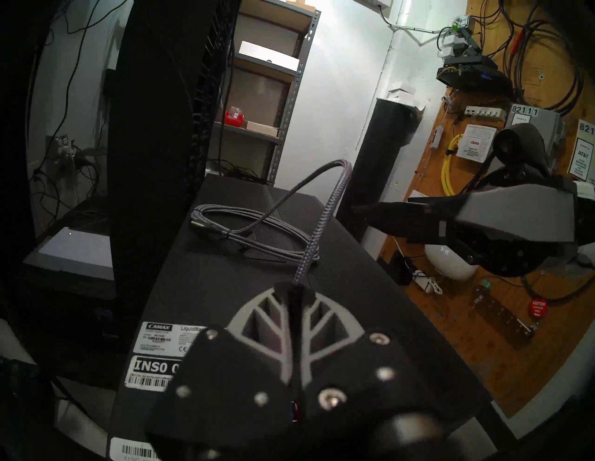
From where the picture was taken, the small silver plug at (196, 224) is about 0.32m away.
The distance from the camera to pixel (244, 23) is 1.22m.
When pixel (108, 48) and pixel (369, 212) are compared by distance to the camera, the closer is pixel (369, 212).
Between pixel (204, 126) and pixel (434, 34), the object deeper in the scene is pixel (434, 34).
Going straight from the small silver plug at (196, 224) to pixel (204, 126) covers 0.33m.
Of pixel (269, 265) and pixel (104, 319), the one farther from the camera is pixel (104, 319).
